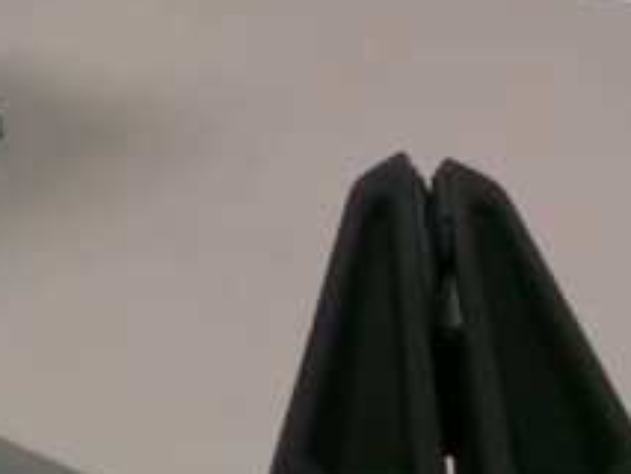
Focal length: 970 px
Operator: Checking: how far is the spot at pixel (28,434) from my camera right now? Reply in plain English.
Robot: The distance from the camera to the spot at pixel (28,434) is 372 millimeters.
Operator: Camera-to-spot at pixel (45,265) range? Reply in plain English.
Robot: In this image, the depth of the spot at pixel (45,265) is roughly 434 millimeters.
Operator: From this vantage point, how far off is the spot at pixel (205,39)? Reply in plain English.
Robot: In this image, the depth of the spot at pixel (205,39) is roughly 574 millimeters.
